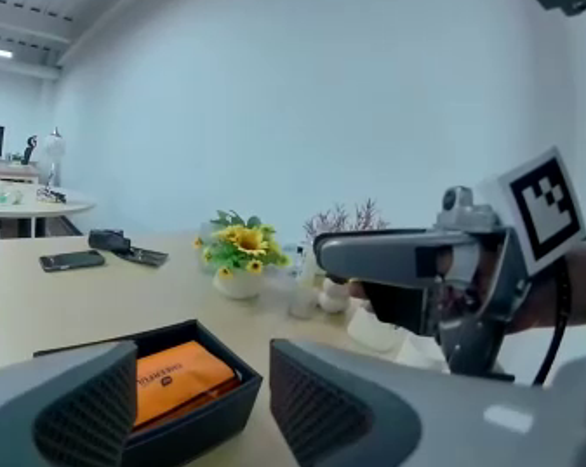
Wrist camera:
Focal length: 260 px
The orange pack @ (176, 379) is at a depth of 22.6 centimeters.
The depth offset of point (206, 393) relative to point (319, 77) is -89.7 centimeters.
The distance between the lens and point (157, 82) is 161.7 centimeters.
